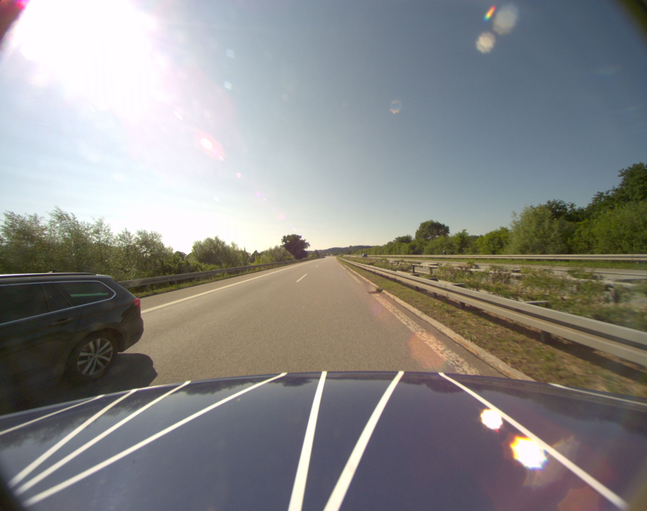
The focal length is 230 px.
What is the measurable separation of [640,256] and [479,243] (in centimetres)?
1915

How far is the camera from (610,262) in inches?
499

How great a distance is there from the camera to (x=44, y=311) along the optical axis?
2.62 meters

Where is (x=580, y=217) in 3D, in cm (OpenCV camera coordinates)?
(3786, -604, 3367)

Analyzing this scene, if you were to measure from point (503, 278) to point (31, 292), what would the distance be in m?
8.16

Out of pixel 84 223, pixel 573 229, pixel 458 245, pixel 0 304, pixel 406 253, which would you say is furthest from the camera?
pixel 406 253

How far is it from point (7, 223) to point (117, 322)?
17095 mm

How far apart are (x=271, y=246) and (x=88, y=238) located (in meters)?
46.7

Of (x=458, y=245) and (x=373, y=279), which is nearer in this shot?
(x=373, y=279)

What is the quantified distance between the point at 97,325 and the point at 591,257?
2178cm

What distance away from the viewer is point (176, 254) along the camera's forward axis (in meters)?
22.7

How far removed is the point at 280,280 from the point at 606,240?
2176 centimetres

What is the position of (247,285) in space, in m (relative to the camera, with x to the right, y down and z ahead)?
(-4.59, 1.64, 13.57)

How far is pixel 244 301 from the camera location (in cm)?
878

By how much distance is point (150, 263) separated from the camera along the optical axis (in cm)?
1857

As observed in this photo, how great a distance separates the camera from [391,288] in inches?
383

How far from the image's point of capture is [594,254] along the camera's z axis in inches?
626

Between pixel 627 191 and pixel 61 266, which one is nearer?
pixel 61 266

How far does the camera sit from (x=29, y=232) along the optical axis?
38.2 feet

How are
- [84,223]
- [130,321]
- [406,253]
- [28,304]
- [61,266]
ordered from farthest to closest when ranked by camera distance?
[406,253], [84,223], [61,266], [130,321], [28,304]

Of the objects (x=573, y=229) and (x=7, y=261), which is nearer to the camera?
(x=7, y=261)

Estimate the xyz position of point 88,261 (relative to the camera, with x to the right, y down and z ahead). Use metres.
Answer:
(-14.27, 0.21, 13.74)

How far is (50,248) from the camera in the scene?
1180 cm
